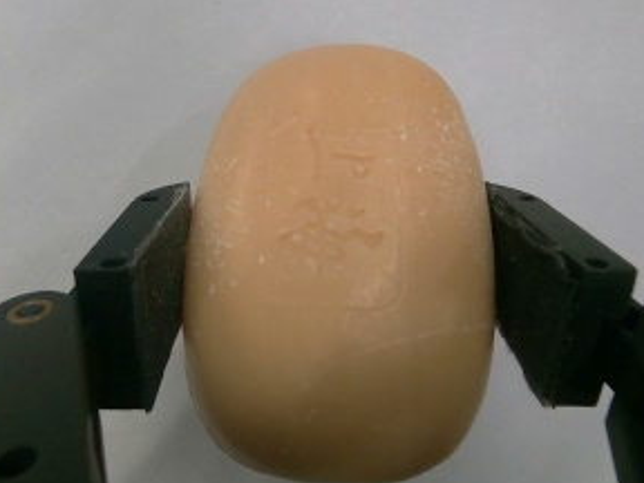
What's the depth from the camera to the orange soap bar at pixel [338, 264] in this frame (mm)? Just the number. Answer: 78
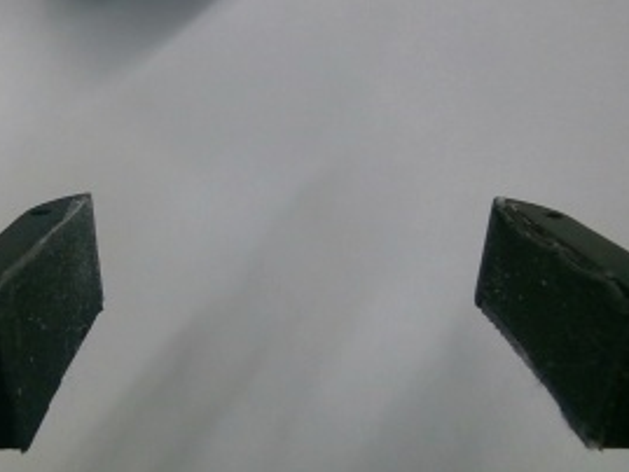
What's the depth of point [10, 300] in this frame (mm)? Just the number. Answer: 69
